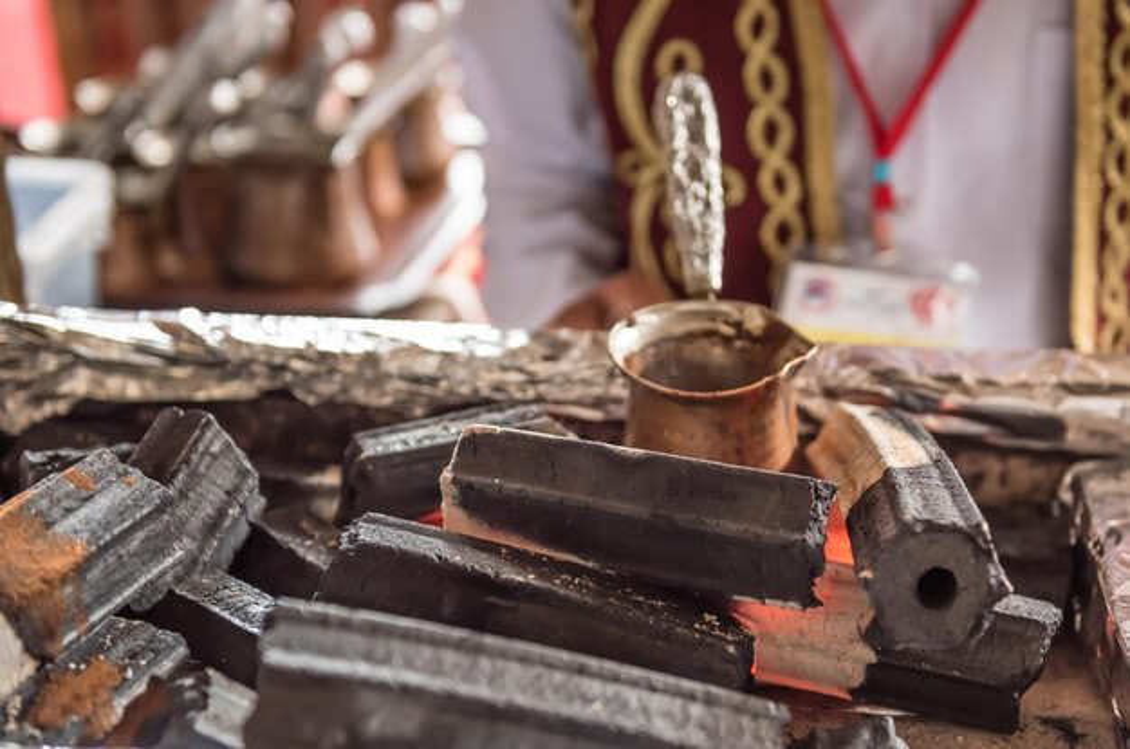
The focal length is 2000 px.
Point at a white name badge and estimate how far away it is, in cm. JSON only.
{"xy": [874, 305], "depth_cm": 109.1}
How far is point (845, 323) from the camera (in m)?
1.091
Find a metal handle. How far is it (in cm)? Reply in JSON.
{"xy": [694, 179], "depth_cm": 78.3}
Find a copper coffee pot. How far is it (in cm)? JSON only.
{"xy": [706, 336], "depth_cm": 79.2}
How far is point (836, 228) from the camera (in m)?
1.132
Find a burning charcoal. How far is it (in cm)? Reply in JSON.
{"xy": [531, 601], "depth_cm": 70.2}
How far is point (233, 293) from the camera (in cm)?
145.2
